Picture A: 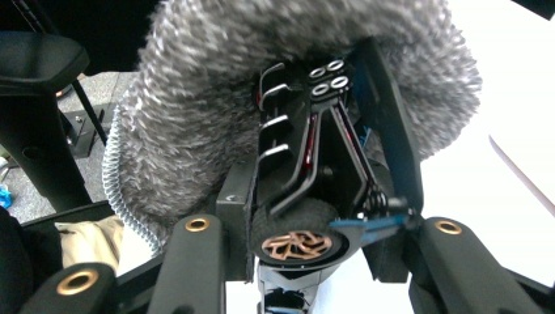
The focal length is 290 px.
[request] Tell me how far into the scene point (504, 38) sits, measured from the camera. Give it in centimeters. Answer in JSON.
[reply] {"estimate_cm": 37.0}
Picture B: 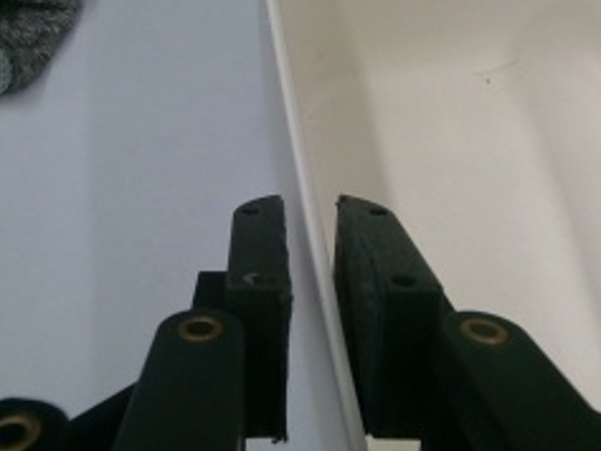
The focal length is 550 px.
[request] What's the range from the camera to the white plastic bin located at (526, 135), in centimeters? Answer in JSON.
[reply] {"estimate_cm": 24.9}
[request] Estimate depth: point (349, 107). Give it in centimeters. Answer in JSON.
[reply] {"estimate_cm": 24.7}
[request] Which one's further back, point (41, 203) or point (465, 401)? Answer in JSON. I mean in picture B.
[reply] {"estimate": "point (41, 203)"}
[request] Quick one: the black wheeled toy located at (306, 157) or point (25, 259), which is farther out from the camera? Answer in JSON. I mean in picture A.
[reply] {"estimate": "point (25, 259)"}
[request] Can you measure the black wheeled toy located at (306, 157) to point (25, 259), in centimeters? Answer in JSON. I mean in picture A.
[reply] {"estimate_cm": 29.4}
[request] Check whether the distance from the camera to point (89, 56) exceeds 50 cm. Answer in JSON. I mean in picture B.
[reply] {"estimate": false}
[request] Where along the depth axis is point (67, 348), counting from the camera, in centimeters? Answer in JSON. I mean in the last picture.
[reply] {"estimate_cm": 21.6}
